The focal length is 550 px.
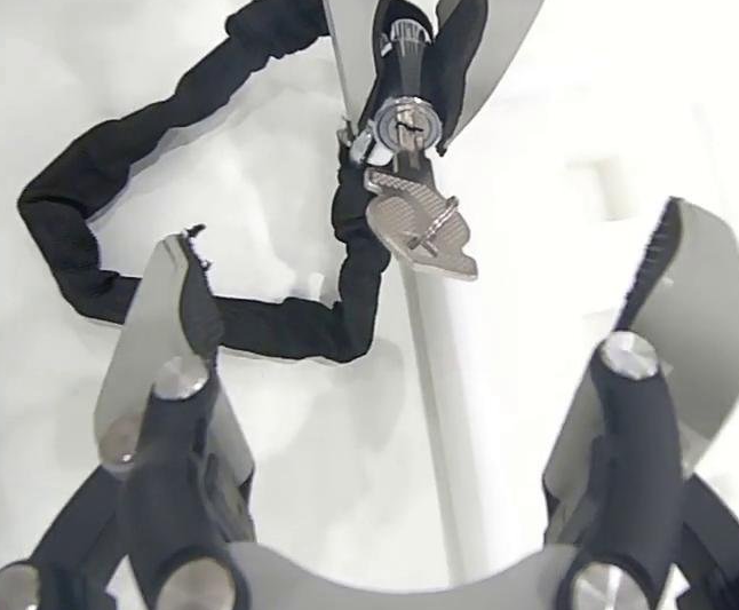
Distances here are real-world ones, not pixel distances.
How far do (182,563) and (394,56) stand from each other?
5.35 inches

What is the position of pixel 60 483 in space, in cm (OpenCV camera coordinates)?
(-13.5, 7.7, 25.9)

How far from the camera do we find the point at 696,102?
30.1 cm

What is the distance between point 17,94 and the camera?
0.263 m

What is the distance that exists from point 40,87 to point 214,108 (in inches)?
3.30

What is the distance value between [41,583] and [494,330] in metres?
0.213

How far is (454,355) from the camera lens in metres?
0.254

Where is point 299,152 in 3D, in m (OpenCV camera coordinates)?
(-0.039, -0.080, 0.288)

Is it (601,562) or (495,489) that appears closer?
(601,562)

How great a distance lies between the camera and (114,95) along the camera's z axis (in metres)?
0.272

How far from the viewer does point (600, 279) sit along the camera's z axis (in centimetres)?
28.0

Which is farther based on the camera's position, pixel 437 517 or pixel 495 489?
pixel 437 517

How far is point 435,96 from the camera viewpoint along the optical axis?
157 millimetres

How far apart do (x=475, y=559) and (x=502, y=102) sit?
22.2 centimetres

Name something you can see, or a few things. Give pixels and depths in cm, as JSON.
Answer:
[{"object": "lock cylinder", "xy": [405, 119], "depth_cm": 15.6}]

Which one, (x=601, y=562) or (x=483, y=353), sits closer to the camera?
(x=601, y=562)

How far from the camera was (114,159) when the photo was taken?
0.826ft

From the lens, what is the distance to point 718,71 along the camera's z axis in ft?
1.137
